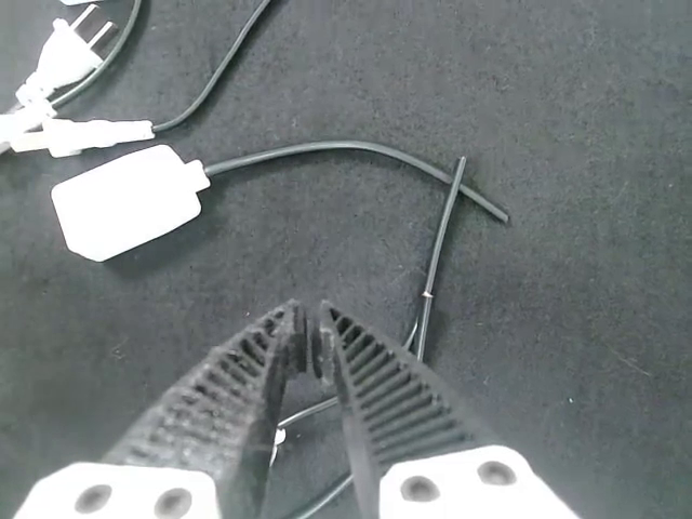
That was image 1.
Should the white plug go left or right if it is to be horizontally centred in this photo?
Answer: Right.
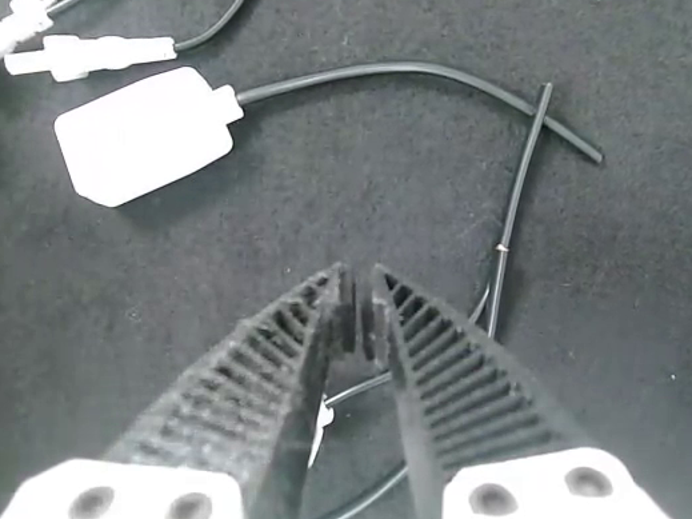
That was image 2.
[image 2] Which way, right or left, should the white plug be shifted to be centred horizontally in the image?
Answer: Right.
